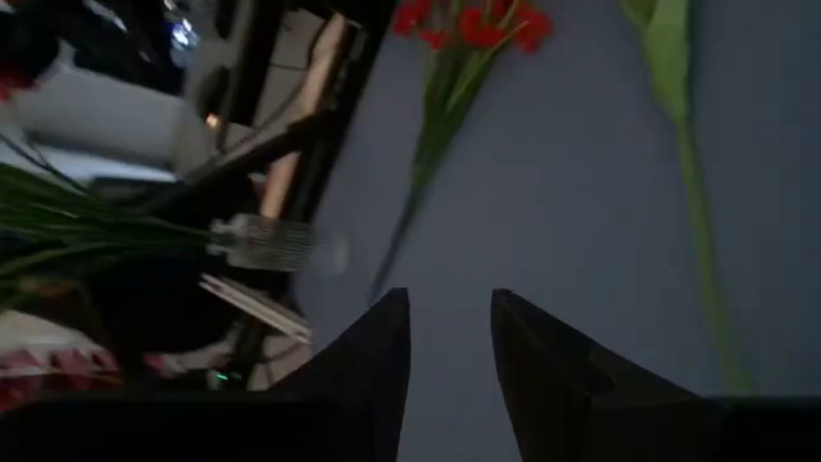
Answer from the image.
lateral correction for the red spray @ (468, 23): Right 1.2 in
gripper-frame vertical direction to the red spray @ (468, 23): Up
